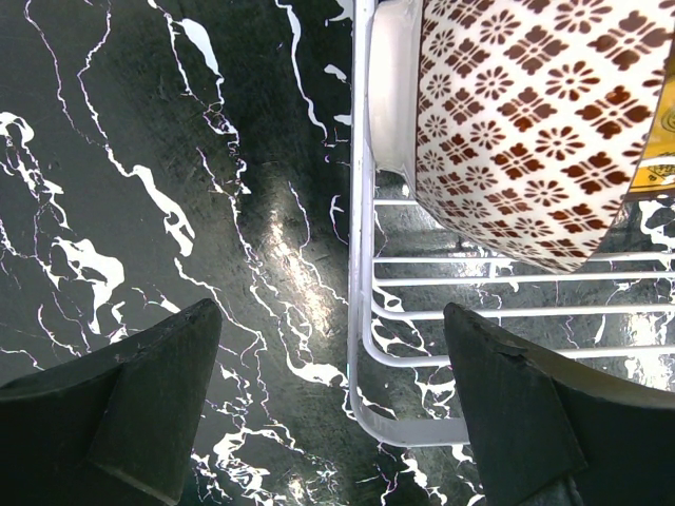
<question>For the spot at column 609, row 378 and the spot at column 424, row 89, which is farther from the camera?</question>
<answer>The spot at column 424, row 89</answer>
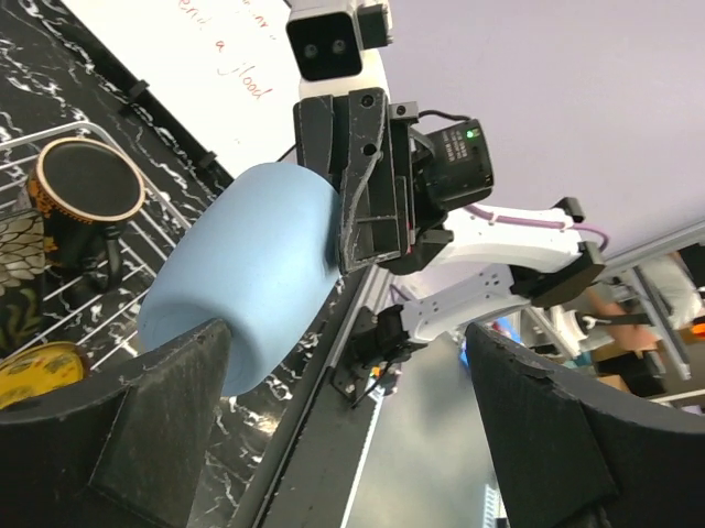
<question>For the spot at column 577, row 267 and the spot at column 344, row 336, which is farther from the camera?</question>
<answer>The spot at column 344, row 336</answer>
